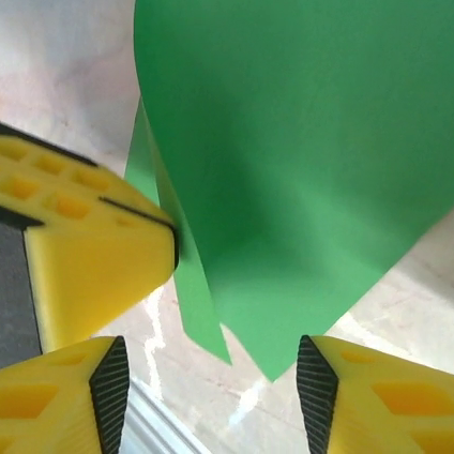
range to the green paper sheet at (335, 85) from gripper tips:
2.7in
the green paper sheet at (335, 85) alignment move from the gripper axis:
right: 1.1in and up: 2.1in
